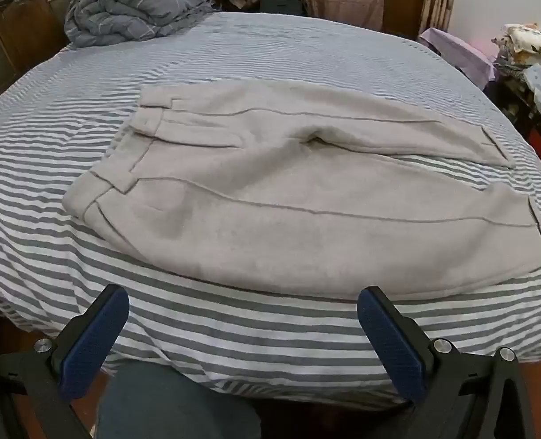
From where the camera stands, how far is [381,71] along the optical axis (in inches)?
25.58

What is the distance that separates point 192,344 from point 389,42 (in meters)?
1.352

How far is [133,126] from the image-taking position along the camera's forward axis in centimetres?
32.4

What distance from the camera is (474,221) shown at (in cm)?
30.9

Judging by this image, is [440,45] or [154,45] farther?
[440,45]

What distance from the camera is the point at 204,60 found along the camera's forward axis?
0.572 meters

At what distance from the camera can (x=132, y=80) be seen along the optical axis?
492 millimetres

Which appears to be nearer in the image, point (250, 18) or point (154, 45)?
point (154, 45)

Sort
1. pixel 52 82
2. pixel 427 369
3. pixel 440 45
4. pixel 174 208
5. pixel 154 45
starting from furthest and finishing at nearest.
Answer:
pixel 440 45
pixel 154 45
pixel 52 82
pixel 174 208
pixel 427 369

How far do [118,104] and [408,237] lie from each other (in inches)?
20.74

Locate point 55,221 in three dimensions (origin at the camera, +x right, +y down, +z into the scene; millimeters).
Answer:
(-262, 7, 258)

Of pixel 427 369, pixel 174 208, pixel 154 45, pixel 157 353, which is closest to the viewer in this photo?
pixel 427 369

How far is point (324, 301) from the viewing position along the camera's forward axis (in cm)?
25.1

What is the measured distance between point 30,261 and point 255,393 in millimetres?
293

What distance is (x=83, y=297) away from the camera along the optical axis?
0.706 feet

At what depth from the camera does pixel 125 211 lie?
10.34 inches

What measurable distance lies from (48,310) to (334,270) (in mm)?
306

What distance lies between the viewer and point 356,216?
30.5 cm

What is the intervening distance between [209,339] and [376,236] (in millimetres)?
204

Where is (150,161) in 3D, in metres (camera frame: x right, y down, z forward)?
(-0.152, -0.073, 0.317)

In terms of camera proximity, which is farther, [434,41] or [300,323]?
[434,41]

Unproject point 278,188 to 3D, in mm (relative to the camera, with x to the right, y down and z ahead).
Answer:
(10, -36, 319)

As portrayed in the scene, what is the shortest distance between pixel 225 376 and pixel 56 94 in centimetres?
70.2
